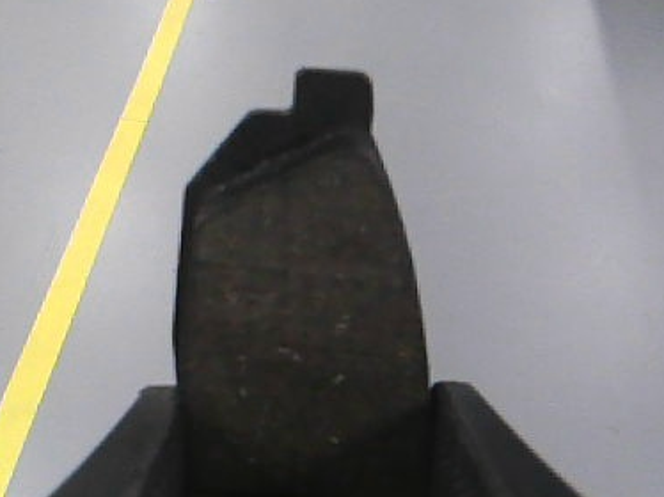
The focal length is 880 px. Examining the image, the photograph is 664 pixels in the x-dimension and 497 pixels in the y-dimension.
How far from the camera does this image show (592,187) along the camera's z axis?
1.689 metres

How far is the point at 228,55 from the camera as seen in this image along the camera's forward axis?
6.265ft

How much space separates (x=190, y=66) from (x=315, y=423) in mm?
1827

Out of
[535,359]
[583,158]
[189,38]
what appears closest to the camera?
[535,359]

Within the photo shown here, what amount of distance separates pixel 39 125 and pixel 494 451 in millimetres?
1723

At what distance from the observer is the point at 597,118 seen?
72.67 inches

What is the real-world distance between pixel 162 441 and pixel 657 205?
66.26 inches

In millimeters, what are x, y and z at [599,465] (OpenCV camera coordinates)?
(376, 307, 1262)

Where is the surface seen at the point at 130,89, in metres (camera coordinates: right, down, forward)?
(-0.417, -0.330, 1.804)

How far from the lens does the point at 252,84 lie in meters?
1.840

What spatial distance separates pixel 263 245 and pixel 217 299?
1.1 centimetres

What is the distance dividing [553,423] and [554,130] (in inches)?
28.27

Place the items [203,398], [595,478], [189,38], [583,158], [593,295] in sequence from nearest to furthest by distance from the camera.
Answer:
[203,398] < [595,478] < [593,295] < [583,158] < [189,38]

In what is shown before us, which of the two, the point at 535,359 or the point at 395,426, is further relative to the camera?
the point at 535,359

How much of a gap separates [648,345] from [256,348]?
4.618 ft

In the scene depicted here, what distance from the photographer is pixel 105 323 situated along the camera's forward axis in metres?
1.369

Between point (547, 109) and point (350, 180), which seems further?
point (547, 109)

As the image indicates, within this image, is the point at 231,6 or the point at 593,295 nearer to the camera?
the point at 593,295

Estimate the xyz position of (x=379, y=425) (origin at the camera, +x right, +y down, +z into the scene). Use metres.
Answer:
(0.006, 0.024, 0.121)

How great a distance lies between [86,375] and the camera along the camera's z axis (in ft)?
4.261

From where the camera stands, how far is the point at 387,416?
121 millimetres

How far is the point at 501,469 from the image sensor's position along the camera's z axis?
100mm

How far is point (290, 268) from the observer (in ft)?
0.419
